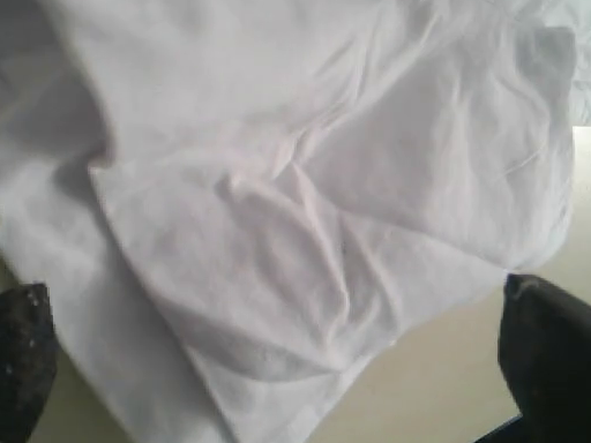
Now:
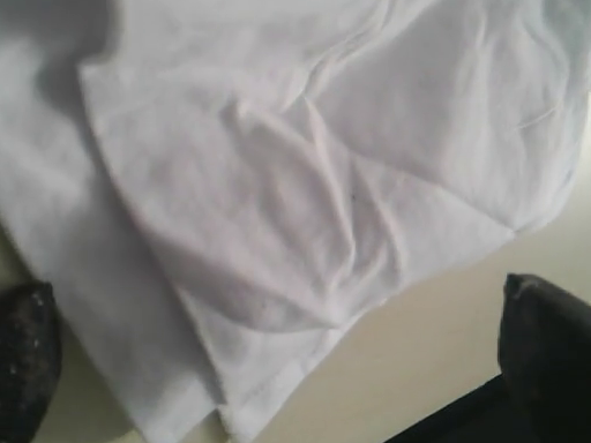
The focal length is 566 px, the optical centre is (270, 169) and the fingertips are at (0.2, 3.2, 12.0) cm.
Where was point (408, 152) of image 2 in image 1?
[393, 206]
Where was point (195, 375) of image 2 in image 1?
[209, 424]
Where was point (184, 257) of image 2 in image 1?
[189, 318]
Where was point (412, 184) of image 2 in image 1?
[399, 234]
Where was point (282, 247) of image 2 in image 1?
[279, 302]
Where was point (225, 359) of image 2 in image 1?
[234, 408]
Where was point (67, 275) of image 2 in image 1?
[90, 341]
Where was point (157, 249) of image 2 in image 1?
[165, 312]
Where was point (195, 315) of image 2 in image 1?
[203, 370]
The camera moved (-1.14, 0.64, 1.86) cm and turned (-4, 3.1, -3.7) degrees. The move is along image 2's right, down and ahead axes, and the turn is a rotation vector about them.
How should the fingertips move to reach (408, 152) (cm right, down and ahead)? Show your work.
In image 1: (393, 206)
Lens distortion: small
With the camera's turn undone = (393, 206) rotated by (4, -3.1, 3.7) degrees = (360, 173)
Disparity in x = 360 − 408 = -48 px
Pixels from centre = 360 − 270 = 90 px
Depth = (focal length × move right − pixels from centre × move ahead) / disparity = (566 × (-1.14) − 90 × 1.86) / (-48) = (-645.24 − 167.4) / (-48) = -812.64 / (-48) = 16.9 cm
Right of the camera = (x − centre x) × depth / focal length = (408 − 270) × 16.9 / 566 = 4.1 cm
Down from the camera = (y − centre y) × depth / focal length = (152 − 169) × 16.9 / 566 = -0.5 cm
Offset = (right, down, depth) − fingertips = (4.1, -0.5, 16.9) − (0.2, 3.2, 12.0) = (3.9, -3.7, 4.9) cm
Would the fingertips close on that exact spot? no
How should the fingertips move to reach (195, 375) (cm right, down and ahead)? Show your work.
In image 1: (209, 424)
Lens distortion: small
With the camera's turn undone = (209, 424) rotated by (4, -3.1, 3.7) degrees = (165, 374)
Disparity in x = 165 − 195 = -30 px
Pixels from centre = 165 − 270 = -105 px
Depth = (focal length × move right − pixels from centre × move ahead) / disparity = (566 × (-1.14) − (-105) × 1.86) / (-30) = (-645.24 − (-195.3)) / (-30) = -449.94 / (-30) = 15.0 cm
Right of the camera = (x − centre x) × depth / focal length = (195 − 270) × 15.0 / 566 = -2.0 cm
Down from the camera = (y − centre y) × depth / focal length = (375 − 169) × 15.0 / 566 = 5.5 cm
Offset = (right, down, depth) − fingertips = (-2.0, 5.5, 15.0) − (0.2, 3.2, 12.0) = (-2.2, 2.3, 3.0) cm
Would the fingertips close on that exact spot? no
